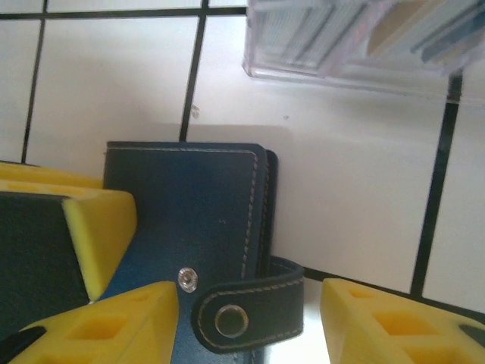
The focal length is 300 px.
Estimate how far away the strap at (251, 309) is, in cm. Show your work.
True size: about 2.3 cm
Opposite edges: (242, 280), (263, 346)
Size in the image = sqrt((263 - 242)^2 + (346 - 280)^2) = 69 px
Depth = focal length * true size / size in the image = 300 * 2.3 / 69 = 10.0 cm
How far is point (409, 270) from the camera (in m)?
0.10
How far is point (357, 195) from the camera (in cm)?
10.8
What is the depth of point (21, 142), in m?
0.17
